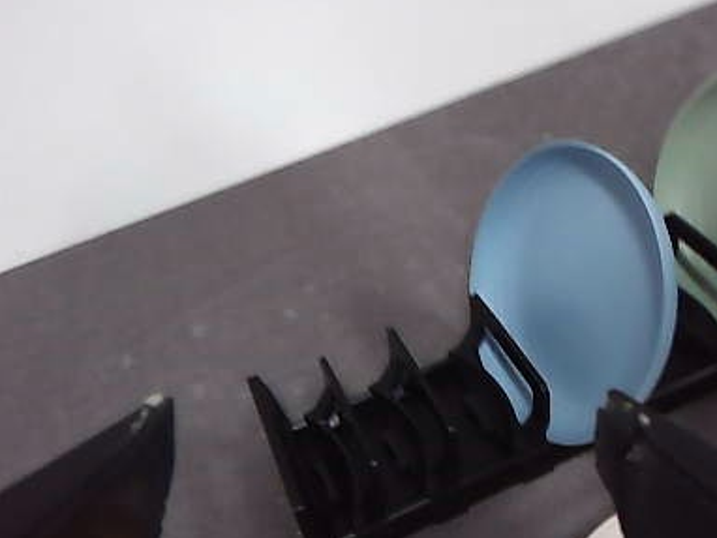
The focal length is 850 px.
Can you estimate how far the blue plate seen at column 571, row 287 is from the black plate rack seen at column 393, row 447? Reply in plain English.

Straight-line distance, the black plate rack seen at column 393, row 447 to the blue plate seen at column 571, row 287: 166 mm.

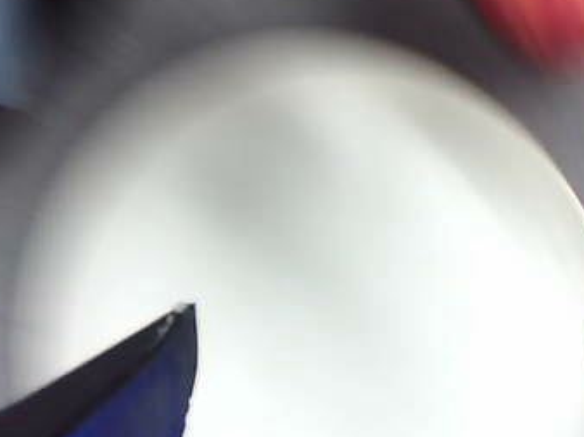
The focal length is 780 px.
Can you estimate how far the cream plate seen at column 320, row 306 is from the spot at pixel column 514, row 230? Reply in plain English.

Straight-line distance, the spot at pixel column 514, row 230 to the cream plate seen at column 320, row 306: 77 mm.

